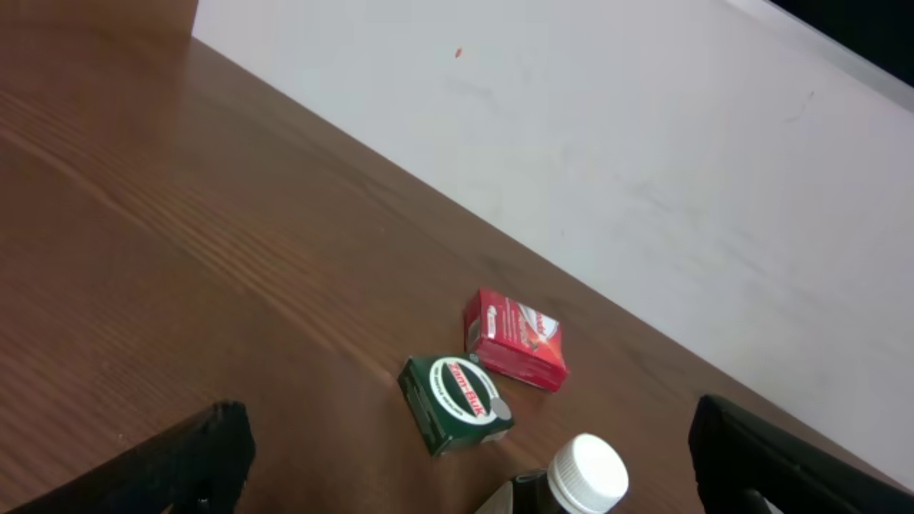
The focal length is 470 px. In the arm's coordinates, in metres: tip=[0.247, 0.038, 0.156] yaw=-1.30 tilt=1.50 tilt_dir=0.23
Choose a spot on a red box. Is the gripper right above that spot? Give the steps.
Red box: pixel (511, 336)
Where the gripper would land: below the image
Gap right in the image ≈ 0.120 m
Gap up in the image ≈ 0.230 m
Image right, in the arm's axes = (cos(yaw), sin(yaw)) = (cos(-1.30), sin(-1.30)) = (0.267, -0.964)
Image up, in the arm's axes = (-sin(yaw), cos(yaw)) = (0.964, 0.267)
Move = gap right × image right + gap up × image up = 0.120 × (0.267, -0.964) + 0.230 × (0.964, 0.267) = (0.254, -0.054) m
Target = tip + move = (0.247, 0.038) + (0.254, -0.054) = (0.501, -0.016) m
Distance to move = √(0.254² + (-0.054)²) = 0.260 m
Lined up (within 0.02 m)? 0.260 ≥ 0.02, so no
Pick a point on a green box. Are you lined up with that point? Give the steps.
Green box: pixel (461, 413)
Where the gripper would land: below the image
Gap right in the image ≈ 0.080 m
Gap up in the image ≈ 0.141 m
Image right, in the arm's axes = (cos(yaw), sin(yaw)) = (cos(-1.30), sin(-1.30)) = (0.267, -0.964)
Image up, in the arm's axes = (-sin(yaw), cos(yaw)) = (0.964, 0.267)
Move = gap right × image right + gap up × image up = 0.080 × (0.267, -0.964) + 0.141 × (0.964, 0.267) = (0.157, -0.039) m
Target = tip + move = (0.247, 0.038) + (0.157, -0.039) = (0.404, -0.001) m
Distance to move = √(0.157² + (-0.039)²) = 0.162 m
Lined up (within 0.02 m)? 0.162 ≥ 0.02, so no
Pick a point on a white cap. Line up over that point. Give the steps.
White cap: pixel (589, 476)
Where the gripper would land: below the image
Gap right in the image ≈ 0.095 m
Gap up in the image ≈ 0.054 m
Image right, in the arm's axes = (cos(yaw), sin(yaw)) = (cos(-1.30), sin(-1.30)) = (0.267, -0.964)
Image up, in the arm's axes = (-sin(yaw), cos(yaw)) = (0.964, 0.267)
Move = gap right × image right + gap up × image up = 0.095 × (0.267, -0.964) + 0.054 × (0.964, 0.267) = (0.077, -0.077) m
Target = tip + move = (0.247, 0.038) + (0.077, -0.077) = (0.324, -0.039) m
Distance to move = √(0.077² + (-0.077)²) = 0.109 m
Lined up before moving (within 0.02 m)? 0.109 ≥ 0.02, so no
